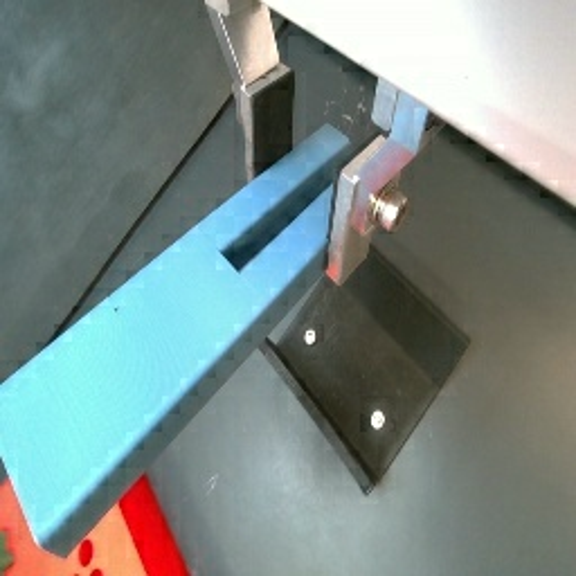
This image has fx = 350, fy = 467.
**Question:** what is distance of the surface at (367, 174) to the camera
I need it in cm. Tell me briefly.
**Answer:** It's 11.2 cm away.

**Question:** Give the depth of the surface at (266, 311) relative to the camera. I need it in cm. Tell me briefly.
**Answer:** 12.3 cm or so.

**Question:** Say how far the surface at (367, 174) is from the surface at (298, 482). I need it in cm. Tell me briefly.
**Answer:** roughly 23.4 cm

**Question:** Range to the surface at (541, 410)? I need it in cm. Tell me briefly.
**Answer:** 25.3 cm or so.

**Question:** Tell me which of the surface at (453, 73) and the surface at (289, 408) is more distant from the lens. Tell me briefly.
**Answer:** The surface at (289, 408), it's more distant.

**Question:** What's the distance from my viewpoint to the surface at (59, 489)? I need it in cm. Tell me briefly.
**Answer:** The surface at (59, 489) sits about 9.0 cm away.

